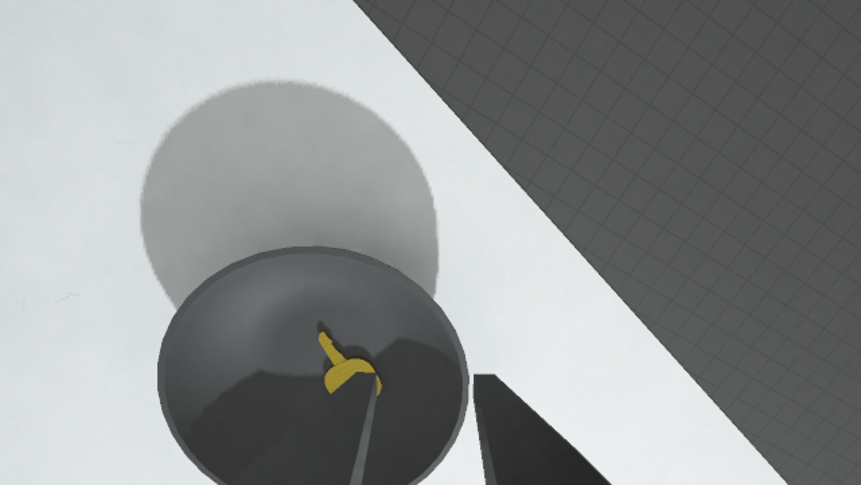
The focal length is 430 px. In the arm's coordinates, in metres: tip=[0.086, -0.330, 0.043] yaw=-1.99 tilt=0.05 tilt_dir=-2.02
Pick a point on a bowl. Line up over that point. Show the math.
Bowl: at (279, 364)
Where the gripper would land: (419, 295)
Offset right in the picture ≈ -0.070 m
Offset up in the picture ≈ -0.049 m
Picture right, in the arm's axes = (cos(yaw), sin(yaw)) = (cos(-1.99), sin(-1.99)) = (-0.407, -0.913)
Picture up, in the arm's axes = (-sin(yaw), cos(yaw)) = (0.913, -0.407)
Move = offset right * picture right + offset up * picture up = -0.070 * (-0.407, -0.913) + (-0.049) * (0.913, -0.407) = (-0.016, 0.084) m
Goal = tip + move = (0.086, -0.330) + (-0.016, 0.084) = (0.070, -0.246) m
Length of the move = sqrt((-0.016)^2 + 0.084^2) = 0.086 m
Already lined up (within 0.02 m)? 0.086 >= 0.02, so no
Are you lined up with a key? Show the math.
Key: at (343, 365)
Where the gripper would land: (419, 295)
Offset right in the picture ≈ -0.038 m
Offset up in the picture ≈ -0.048 m
Picture right, in the arm's axes = (cos(yaw), sin(yaw)) = (cos(-1.99), sin(-1.99)) = (-0.407, -0.913)
Picture up, in the arm's axes = (-sin(yaw), cos(yaw)) = (0.913, -0.407)
Move = offset right * picture right + offset up * picture up = -0.038 * (-0.407, -0.913) + (-0.048) * (0.913, -0.407) = (-0.028, 0.054) m
Goal = tip + move = (0.086, -0.330) + (-0.028, 0.054) = (0.058, -0.276) m
Length of the move = sqrt((-0.028)^2 + 0.054^2) = 0.061 m
Lined up (within 0.02 m)? 0.061 >= 0.02, so no
